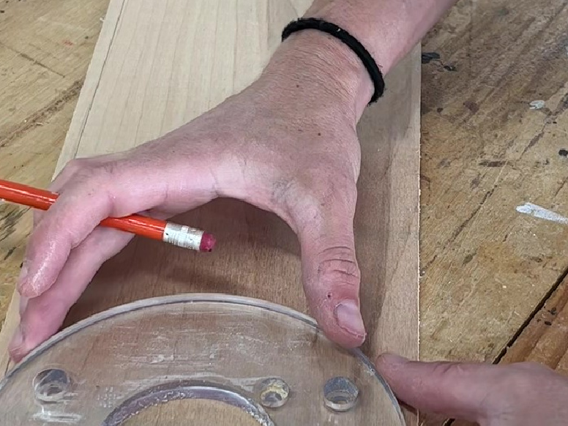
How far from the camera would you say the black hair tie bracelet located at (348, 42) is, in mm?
629 millimeters

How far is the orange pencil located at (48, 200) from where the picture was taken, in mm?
564 millimeters

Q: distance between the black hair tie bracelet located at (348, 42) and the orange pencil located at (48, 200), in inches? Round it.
6 inches

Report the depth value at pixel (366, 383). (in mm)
538 millimeters

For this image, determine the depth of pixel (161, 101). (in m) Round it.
0.66 meters

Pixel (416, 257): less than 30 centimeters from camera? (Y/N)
N

